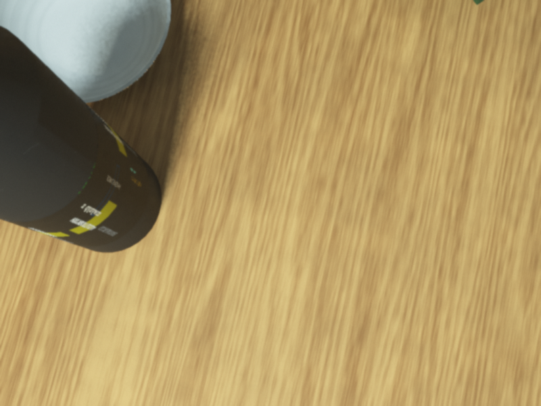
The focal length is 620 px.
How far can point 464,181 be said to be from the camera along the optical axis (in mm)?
503

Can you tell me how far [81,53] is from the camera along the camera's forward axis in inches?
21.47

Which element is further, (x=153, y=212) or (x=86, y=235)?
(x=153, y=212)

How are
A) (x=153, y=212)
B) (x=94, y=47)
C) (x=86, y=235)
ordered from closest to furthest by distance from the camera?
(x=86, y=235), (x=153, y=212), (x=94, y=47)

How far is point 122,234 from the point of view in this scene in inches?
18.45

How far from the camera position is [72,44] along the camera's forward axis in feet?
1.797

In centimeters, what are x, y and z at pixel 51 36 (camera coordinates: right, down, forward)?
(-19.4, -14.7, 55.1)

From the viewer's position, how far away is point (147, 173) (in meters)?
0.484

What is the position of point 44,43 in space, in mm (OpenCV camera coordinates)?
(-199, -140, 549)

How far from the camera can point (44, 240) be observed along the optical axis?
51.9 centimetres

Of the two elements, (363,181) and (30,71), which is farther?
(363,181)

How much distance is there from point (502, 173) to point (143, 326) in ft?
1.030

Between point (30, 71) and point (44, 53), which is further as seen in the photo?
point (44, 53)

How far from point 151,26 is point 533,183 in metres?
0.345

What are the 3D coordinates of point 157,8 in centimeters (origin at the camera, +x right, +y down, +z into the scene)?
(-9.6, -16.6, 53.3)

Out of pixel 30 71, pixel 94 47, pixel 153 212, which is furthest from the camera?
pixel 94 47

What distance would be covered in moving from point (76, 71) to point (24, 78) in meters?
0.269

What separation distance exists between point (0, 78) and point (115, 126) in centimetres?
26.1

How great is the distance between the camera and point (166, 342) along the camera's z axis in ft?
1.625

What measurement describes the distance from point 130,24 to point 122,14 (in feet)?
0.040

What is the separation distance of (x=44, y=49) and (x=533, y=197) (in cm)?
43.2

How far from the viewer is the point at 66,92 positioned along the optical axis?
0.332 m

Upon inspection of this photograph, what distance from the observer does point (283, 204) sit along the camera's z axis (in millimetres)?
510
